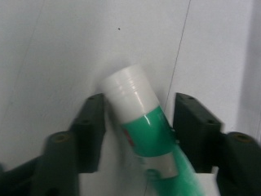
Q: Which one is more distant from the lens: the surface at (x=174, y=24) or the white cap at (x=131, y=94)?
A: the surface at (x=174, y=24)
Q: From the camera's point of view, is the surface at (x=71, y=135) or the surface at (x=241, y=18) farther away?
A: the surface at (x=241, y=18)
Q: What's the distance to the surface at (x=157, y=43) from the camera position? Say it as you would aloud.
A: one hundred twenty millimetres
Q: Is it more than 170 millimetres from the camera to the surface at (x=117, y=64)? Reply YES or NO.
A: NO
